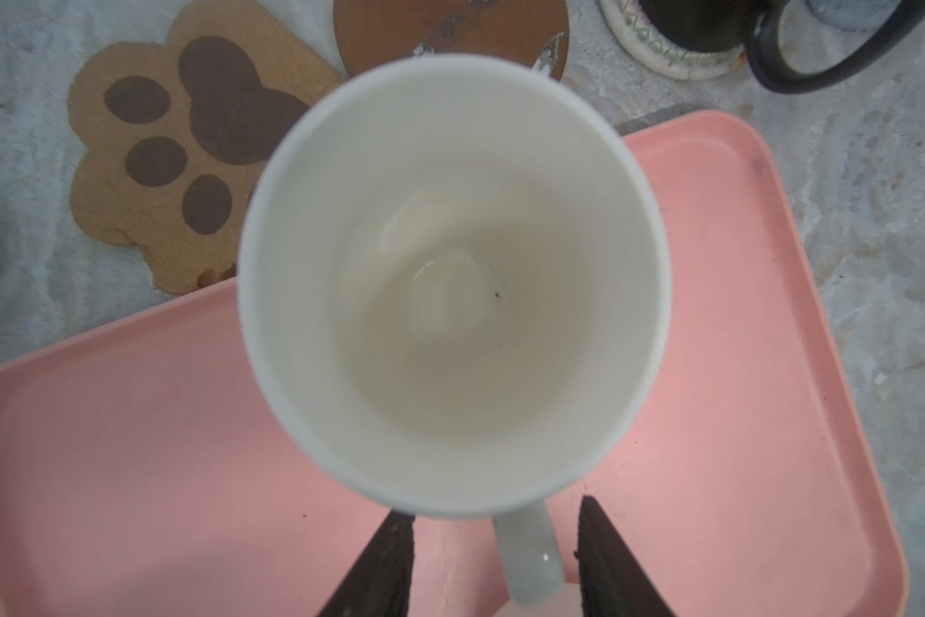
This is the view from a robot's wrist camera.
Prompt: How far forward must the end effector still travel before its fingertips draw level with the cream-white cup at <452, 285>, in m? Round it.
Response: 0.08m

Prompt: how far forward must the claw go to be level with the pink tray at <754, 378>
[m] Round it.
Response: 0.08m

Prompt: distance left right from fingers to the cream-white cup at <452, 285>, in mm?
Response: left: 17mm

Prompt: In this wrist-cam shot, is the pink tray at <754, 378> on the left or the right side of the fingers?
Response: right

